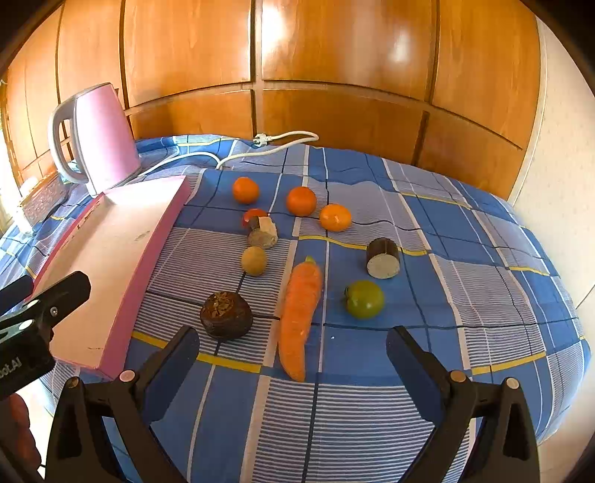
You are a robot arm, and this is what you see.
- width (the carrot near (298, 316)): 0.9in
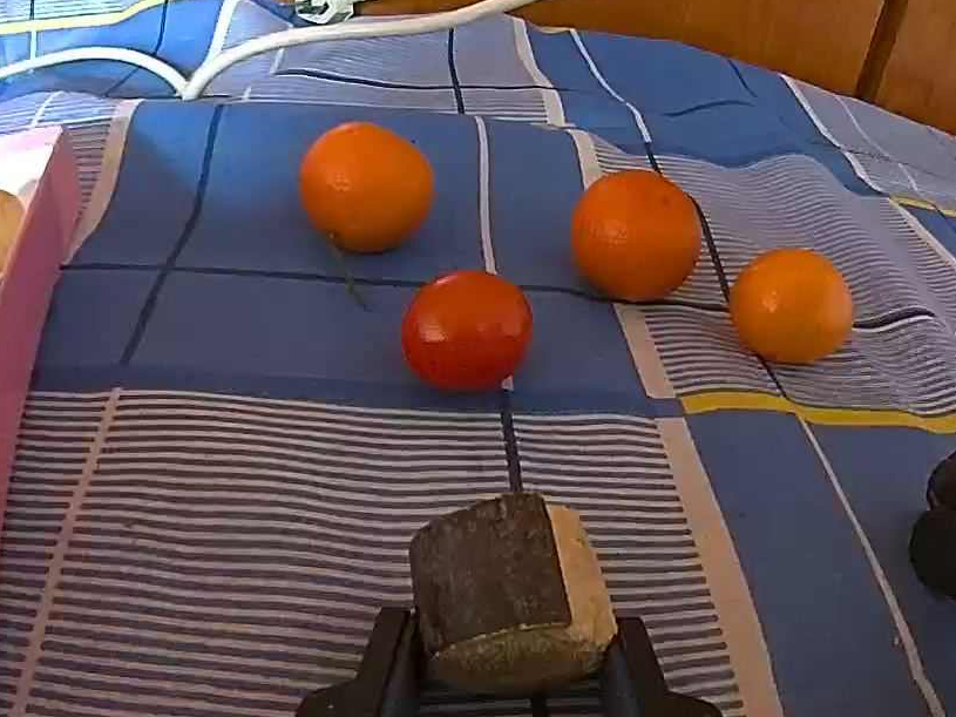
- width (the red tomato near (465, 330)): 1.2in
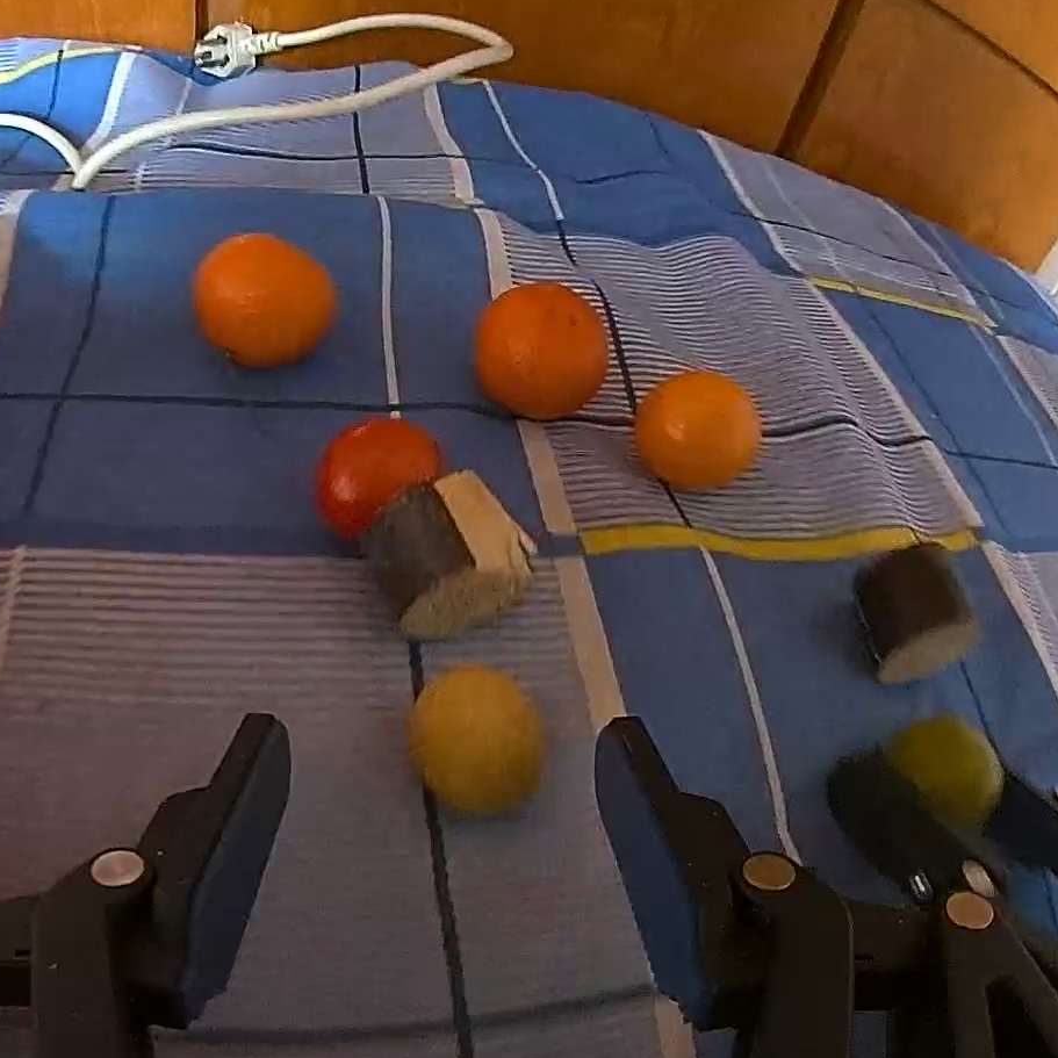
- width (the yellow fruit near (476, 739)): 1.0in
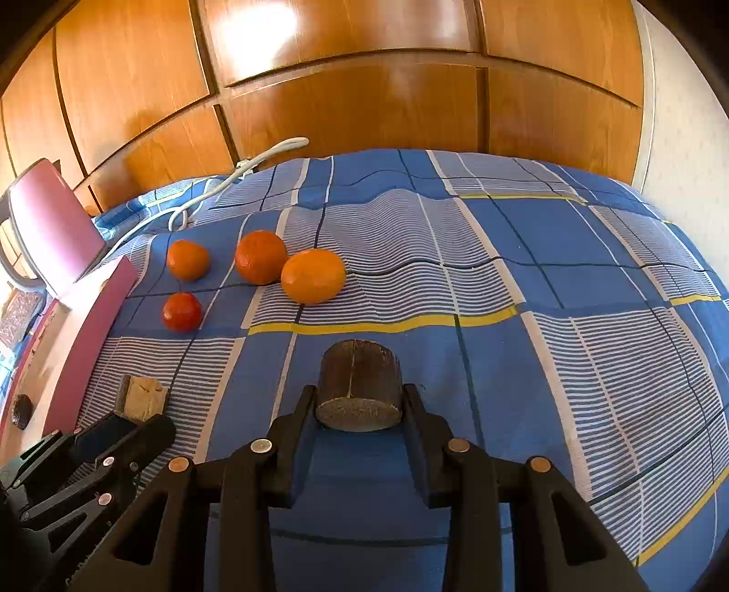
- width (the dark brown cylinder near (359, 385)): 1.3in
